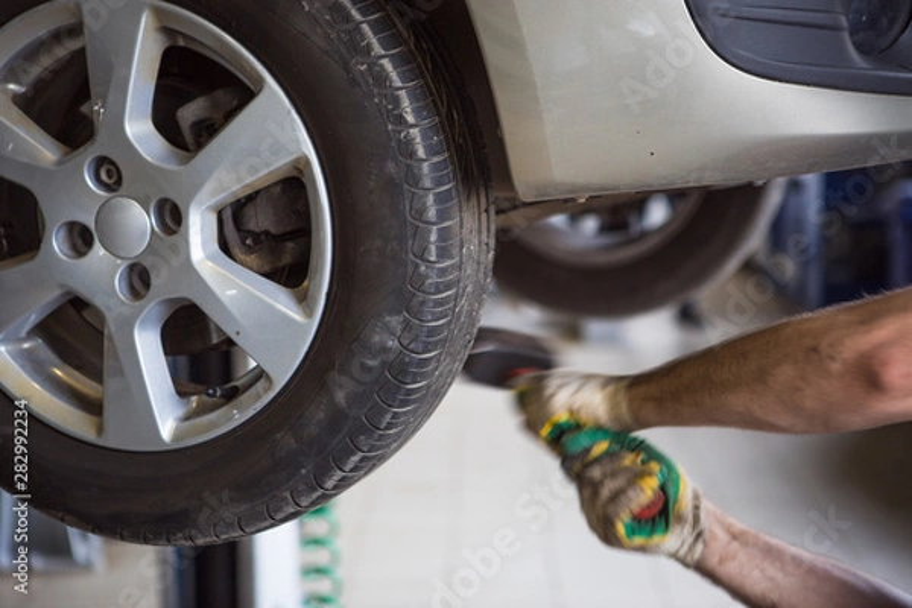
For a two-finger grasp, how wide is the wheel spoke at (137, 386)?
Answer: approximately 0.06 metres
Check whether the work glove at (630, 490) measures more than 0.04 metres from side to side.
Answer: yes
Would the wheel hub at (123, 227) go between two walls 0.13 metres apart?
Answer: yes
